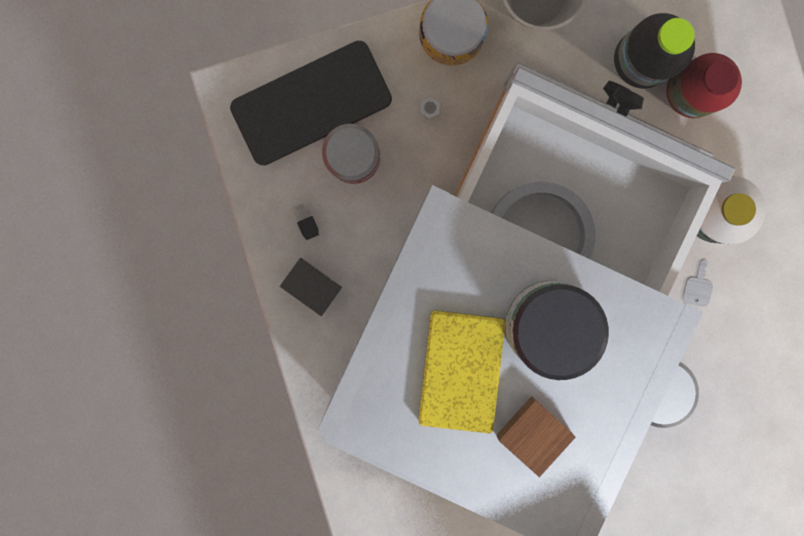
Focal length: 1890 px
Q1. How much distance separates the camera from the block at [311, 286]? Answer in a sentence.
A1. The block at [311, 286] has a depth from the camera of 1.86 m.

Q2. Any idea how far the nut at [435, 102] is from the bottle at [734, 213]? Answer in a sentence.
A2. The Euclidean distance from the nut at [435, 102] to the bottle at [734, 213] measures 0.32 m.

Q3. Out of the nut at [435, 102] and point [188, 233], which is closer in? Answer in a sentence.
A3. Between the nut at [435, 102] and point [188, 233], the lens is nearest to the nut at [435, 102].

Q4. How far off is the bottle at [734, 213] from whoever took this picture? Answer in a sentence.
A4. Relative to the camera, the bottle at [734, 213] sits at a depth of 1.75 m.

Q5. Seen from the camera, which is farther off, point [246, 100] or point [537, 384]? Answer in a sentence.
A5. Given point [246, 100] and point [537, 384], the farther one from the lens is point [246, 100].

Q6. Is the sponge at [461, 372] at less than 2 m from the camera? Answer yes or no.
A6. Yes

